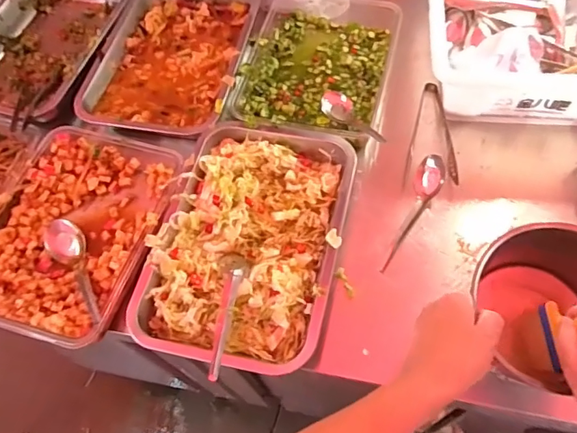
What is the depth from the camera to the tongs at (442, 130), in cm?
66.8
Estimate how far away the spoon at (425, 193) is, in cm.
60.9
